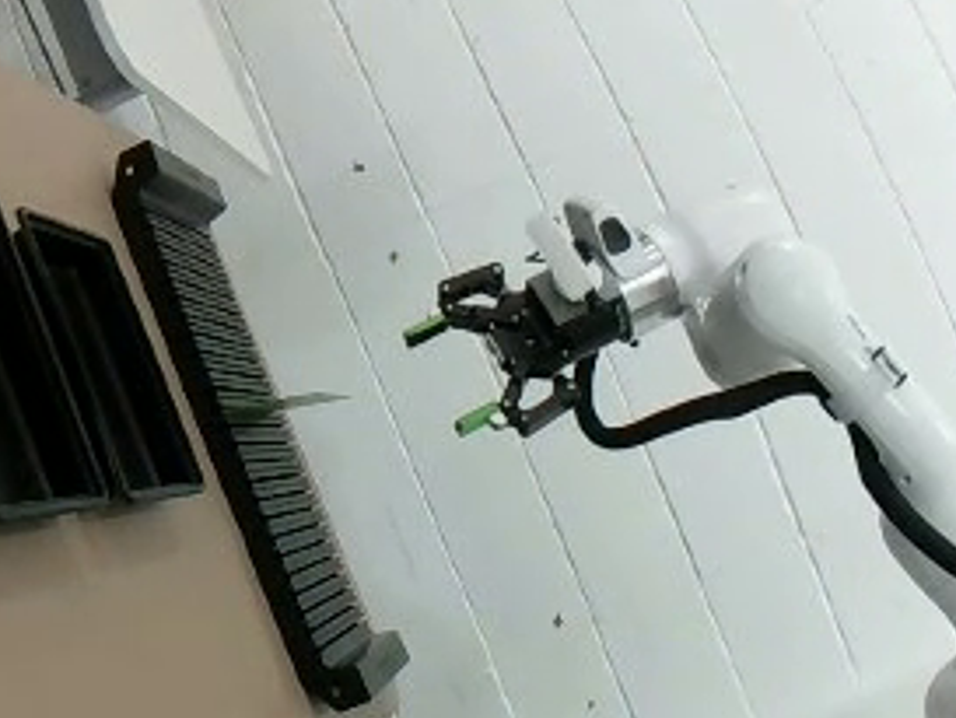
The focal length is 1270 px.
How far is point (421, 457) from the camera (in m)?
2.145
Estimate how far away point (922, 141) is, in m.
1.944
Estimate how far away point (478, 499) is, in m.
2.126
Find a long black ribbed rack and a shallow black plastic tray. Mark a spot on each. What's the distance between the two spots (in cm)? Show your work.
Long black ribbed rack: pixel (169, 204), depth ≈ 103.5 cm
Shallow black plastic tray: pixel (5, 380), depth ≈ 66.6 cm
Gap across the image ≈ 19.3 cm
Depth gap = 103.5 − 66.6 = 36.9 cm
Distance = √(gap across the image² + depth gap²) = √(19.3² + 36.9²) = 41.6 cm
